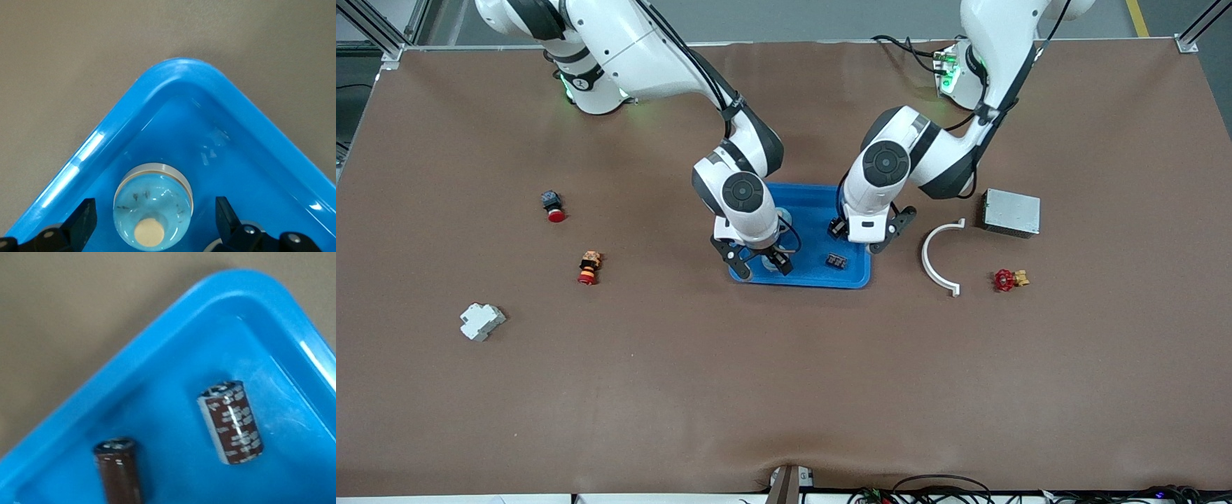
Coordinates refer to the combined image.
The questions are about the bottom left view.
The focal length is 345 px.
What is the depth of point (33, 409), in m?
0.249
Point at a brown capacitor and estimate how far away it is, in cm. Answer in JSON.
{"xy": [122, 485], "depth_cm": 22.5}
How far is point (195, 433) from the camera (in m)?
0.240
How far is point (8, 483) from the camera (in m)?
0.237
